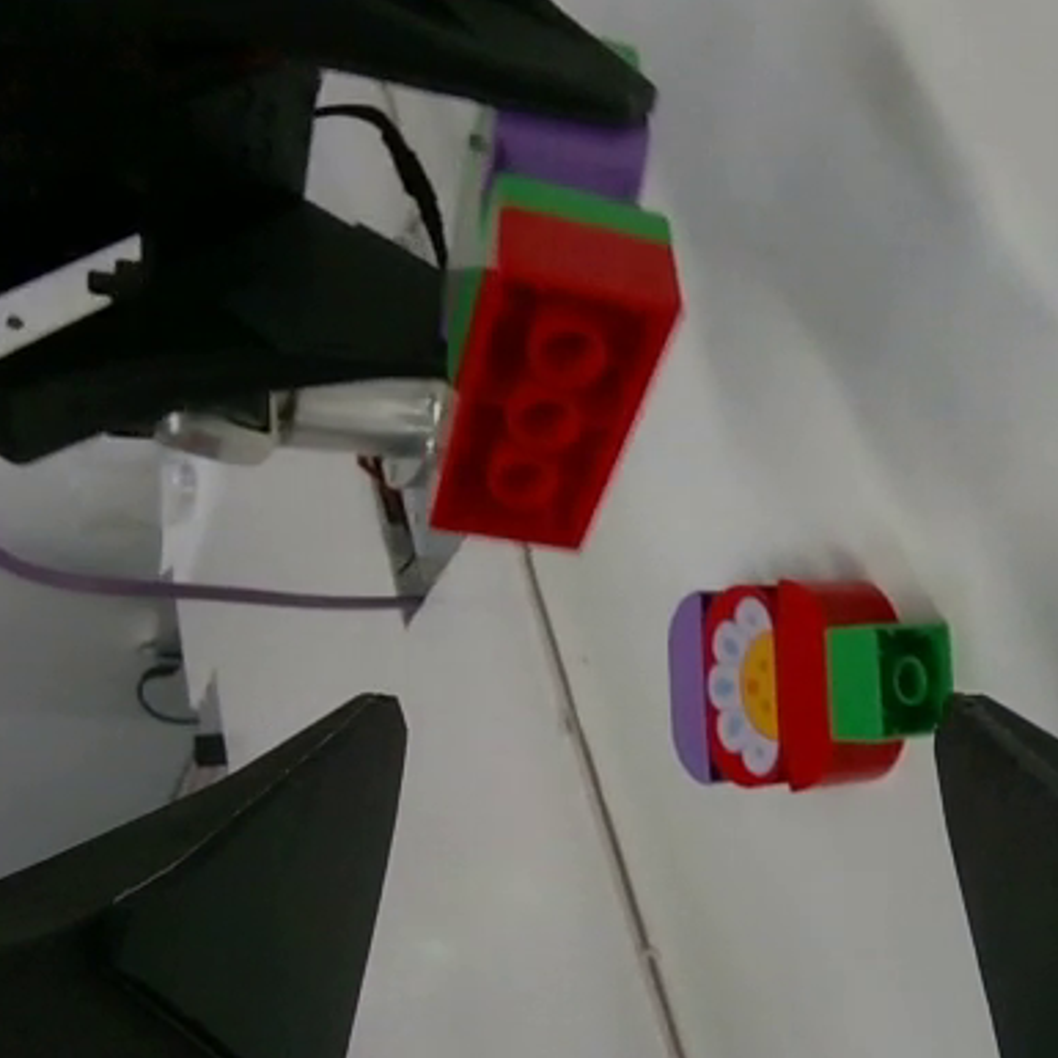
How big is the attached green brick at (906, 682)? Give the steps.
Actual span ≈ 3.6 cm
Edges: (828, 682), (952, 682)
Span in the image = 952 − 828 = 124 px
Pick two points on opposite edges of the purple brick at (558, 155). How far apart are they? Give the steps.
Actual span ≈ 2.9 cm
Edges: (496, 149), (644, 164)
Span in the image = √((644 − 496)² + (164 − 149)²) = 149 px
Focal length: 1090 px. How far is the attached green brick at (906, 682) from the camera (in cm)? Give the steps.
Distance = focal length × actual span ÷ span in the image = 1090 × 3.6 ÷ 124 = 31.6 cm
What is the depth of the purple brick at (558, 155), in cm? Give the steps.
Distance = focal length × actual span ÷ span in the image = 1090 × 2.9 ÷ 149 = 21.2 cm
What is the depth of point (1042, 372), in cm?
28.8
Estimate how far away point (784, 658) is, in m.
0.321
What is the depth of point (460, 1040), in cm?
54.7
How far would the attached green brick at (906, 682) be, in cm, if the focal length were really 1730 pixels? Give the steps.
Distance = focal length × actual span ÷ span in the image = 1730 × 3.6 ÷ 124 = 50.2 cm
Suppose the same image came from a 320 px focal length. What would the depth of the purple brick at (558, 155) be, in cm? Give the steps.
Distance = focal length × actual span ÷ span in the image = 320 × 2.9 ÷ 149 = 6.2 cm
